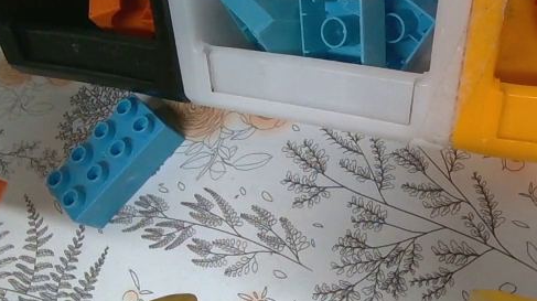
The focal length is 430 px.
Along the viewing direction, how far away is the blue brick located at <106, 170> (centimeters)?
20.8 cm.
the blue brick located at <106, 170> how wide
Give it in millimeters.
36 mm.
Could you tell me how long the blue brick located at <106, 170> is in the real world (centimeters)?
6.2 cm.
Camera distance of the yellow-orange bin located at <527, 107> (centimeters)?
15.0 cm.
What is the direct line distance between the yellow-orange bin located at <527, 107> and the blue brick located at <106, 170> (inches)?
7.4 in.
